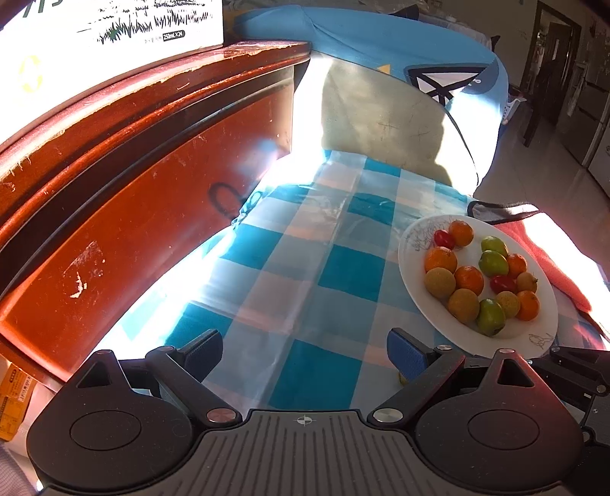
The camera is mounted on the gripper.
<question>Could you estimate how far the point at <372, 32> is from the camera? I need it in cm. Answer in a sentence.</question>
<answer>Relative to the camera, the point at <372, 32> sits at a depth of 27.8 centimeters.</answer>
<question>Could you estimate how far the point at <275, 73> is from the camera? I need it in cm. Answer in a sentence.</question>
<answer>Relative to the camera, the point at <275, 73> sits at a depth of 29.0 centimeters.</answer>
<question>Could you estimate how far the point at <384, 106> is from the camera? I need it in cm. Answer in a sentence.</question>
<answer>Relative to the camera, the point at <384, 106> sits at a depth of 35.2 centimeters.</answer>
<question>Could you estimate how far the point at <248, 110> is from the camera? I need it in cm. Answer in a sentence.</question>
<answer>Relative to the camera, the point at <248, 110> sits at a depth of 27.3 centimeters.</answer>
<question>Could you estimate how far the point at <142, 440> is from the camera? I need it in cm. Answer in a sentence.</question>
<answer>Relative to the camera, the point at <142, 440> sits at a depth of 4.7 centimeters.</answer>
